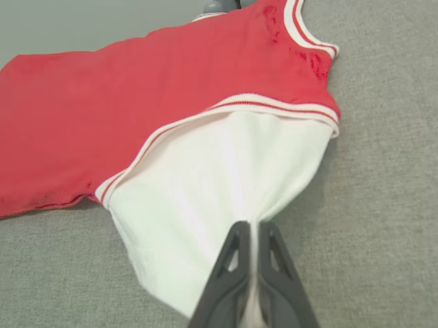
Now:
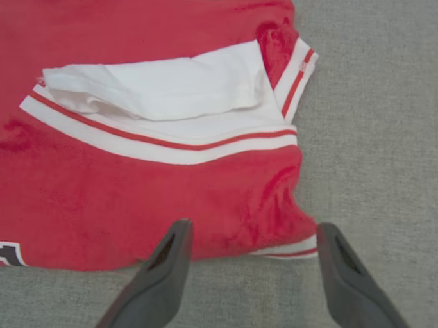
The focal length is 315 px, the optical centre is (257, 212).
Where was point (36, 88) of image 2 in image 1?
moved
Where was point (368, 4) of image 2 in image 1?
[337, 19]
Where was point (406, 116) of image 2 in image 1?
[386, 99]
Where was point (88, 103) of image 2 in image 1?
moved
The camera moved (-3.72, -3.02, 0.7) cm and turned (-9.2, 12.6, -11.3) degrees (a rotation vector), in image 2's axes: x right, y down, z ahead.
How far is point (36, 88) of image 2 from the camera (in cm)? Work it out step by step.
Same point in image 1: it moved, so can't triangulate
Depth ≈ 17.5 cm
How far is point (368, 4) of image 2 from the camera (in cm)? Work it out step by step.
Same point in image 1: (337, 19)
Lens distortion: small
With the camera's turn undone = (337, 19) rotated by (9.2, -12.6, 11.3) degrees = (315, -32)
Shift in x = 315 - 368 = -53 px
Pixels from centre = 315 - 257 = 58 px
Depth = (focal length × move right - pixels from centre × move ahead) / shift = (315 × (-3.72) - 58 × 0.7) / (-53) = (-1171.8 - 40.6) / (-53) = -1212.4 / (-53) = 22.9 cm
